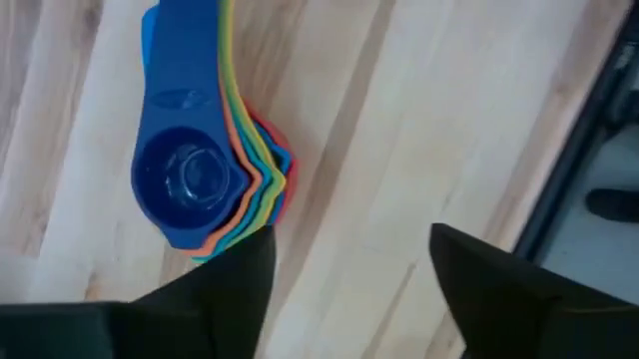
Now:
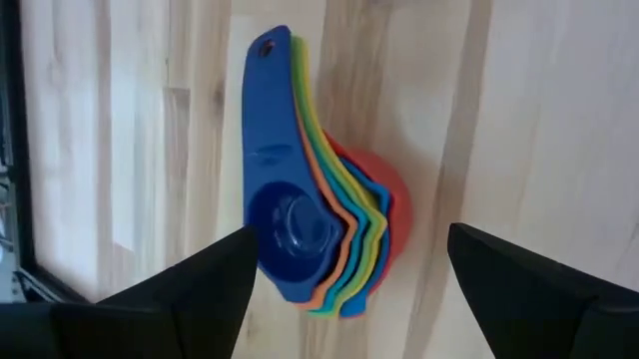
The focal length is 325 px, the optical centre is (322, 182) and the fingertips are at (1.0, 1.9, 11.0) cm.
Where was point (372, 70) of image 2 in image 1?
[282, 44]
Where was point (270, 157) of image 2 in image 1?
[181, 100]
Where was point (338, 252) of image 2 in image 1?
[239, 204]
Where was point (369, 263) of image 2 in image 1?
[264, 216]
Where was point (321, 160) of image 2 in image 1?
[235, 115]
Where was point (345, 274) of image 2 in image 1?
[241, 225]
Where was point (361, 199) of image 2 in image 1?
[267, 158]
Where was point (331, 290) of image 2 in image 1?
[224, 239]
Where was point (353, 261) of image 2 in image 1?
[251, 213]
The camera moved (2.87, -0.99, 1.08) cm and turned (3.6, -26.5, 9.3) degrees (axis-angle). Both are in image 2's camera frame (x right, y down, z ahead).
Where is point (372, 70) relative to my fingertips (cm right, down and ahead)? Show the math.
Same point in image 1: (282, 44)
Lens distortion: small
Without the rotation = (282, 44) rotated by (-3.6, 26.5, -9.3) degrees = (414, 59)
Parallax in x = 414 - 372 = 42 px
Pixels from centre = 414 - 322 = 92 px
Depth = (focal length * move right - pixels from centre * move ahead) / parallax = (325 * 2.87 - 92 * 1.08) / 42 = (932.75 - 99.36) / 42 = 833.39 / 42 = 19.8 cm
Right of the camera = (x - centre x) * depth / focal length = (372 - 322) * 19.8 / 325 = 3.0 cm
Down from the camera = (y - centre y) * depth / focal length = (70 - 182) * 19.8 / 325 = -6.8 cm
From the fingertips = (right, down, depth) - fingertips = (3.0, -6.8, 19.8) - (1.0, 1.9, 11.0) = (2.0, -8.7, 8.8) cm
Would closing now pinch that exact spot? no
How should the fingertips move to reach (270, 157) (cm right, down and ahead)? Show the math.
Same point in image 1: (181, 100)
Lens distortion: small
Without the rotation = (181, 100) rotated by (-3.6, 26.5, -9.3) degrees = (331, 138)
Parallax in x = 331 - 270 = 61 px
Pixels from centre = 331 - 322 = 9 px
Depth = (focal length * move right - pixels from centre * move ahead) / parallax = (325 * 2.87 - 9 * 1.08) / 61 = (932.75 - 9.72) / 61 = 923.03 / 61 = 15.1 cm
Right of the camera = (x - centre x) * depth / focal length = (270 - 322) * 15.1 / 325 = -2.4 cm
Down from the camera = (y - centre y) * depth / focal length = (157 - 182) * 15.1 / 325 = -1.2 cm
From the fingertips = (right, down, depth) - fingertips = (-2.4, -1.2, 15.1) - (1.0, 1.9, 11.0) = (-3.4, -3.1, 4.1) cm
Would closing now pinch that exact spot? no
